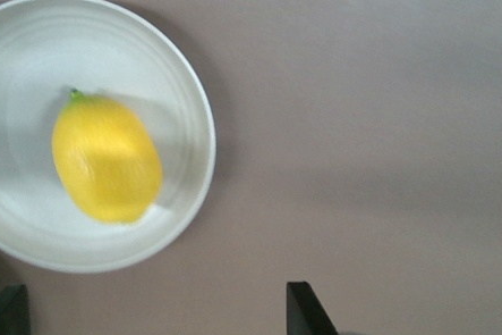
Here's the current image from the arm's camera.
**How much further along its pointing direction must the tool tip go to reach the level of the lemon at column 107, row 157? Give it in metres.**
0.095 metres

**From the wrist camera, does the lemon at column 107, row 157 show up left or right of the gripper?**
left

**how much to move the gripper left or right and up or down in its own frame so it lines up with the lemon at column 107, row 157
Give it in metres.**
left by 0.035 metres / up by 0.033 metres

